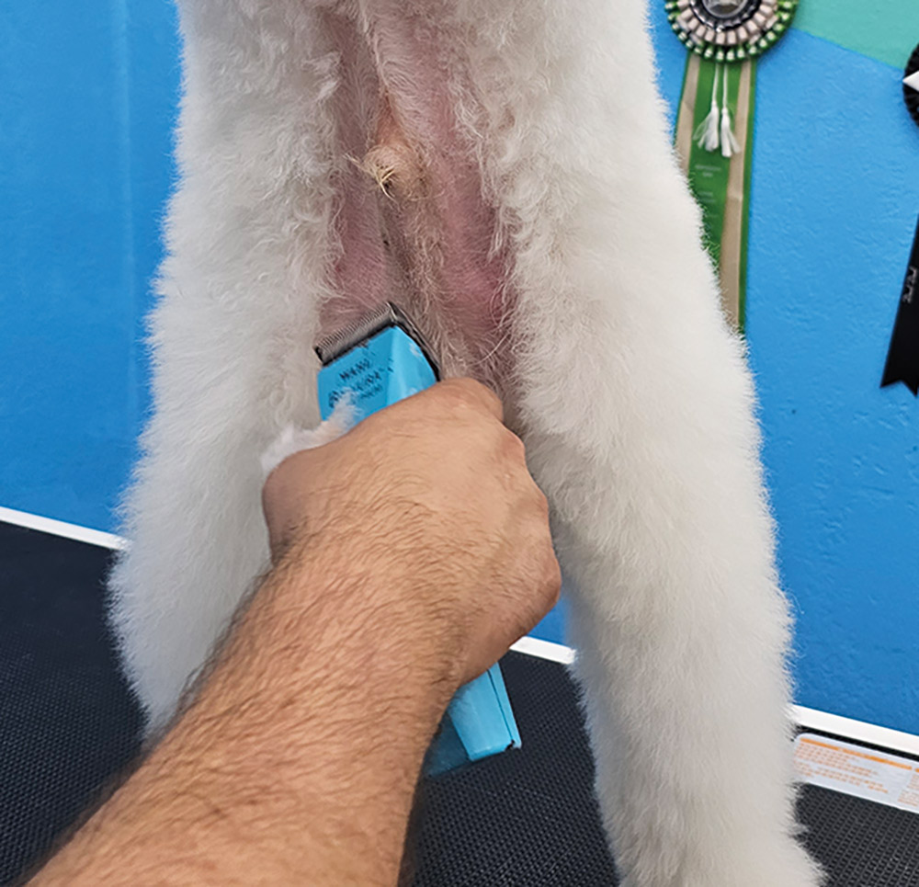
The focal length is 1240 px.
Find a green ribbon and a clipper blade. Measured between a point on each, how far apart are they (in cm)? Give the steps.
Green ribbon: pixel (718, 166), depth ≈ 82.4 cm
Clipper blade: pixel (371, 330), depth ≈ 46.0 cm
Offset in the image plane ≈ 24.9 cm
Depth offset = 82.4 − 46.0 = 36.4 cm
Distance = √(offset in the image plane² + depth offset²) = √(24.9² + 36.4²) = 44.1 cm
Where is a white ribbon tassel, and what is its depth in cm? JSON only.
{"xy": [727, 124], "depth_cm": 80.8}
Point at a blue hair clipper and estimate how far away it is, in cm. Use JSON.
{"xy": [371, 387], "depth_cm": 44.8}
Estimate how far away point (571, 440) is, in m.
0.47
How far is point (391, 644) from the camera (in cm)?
37.3
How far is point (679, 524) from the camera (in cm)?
48.1
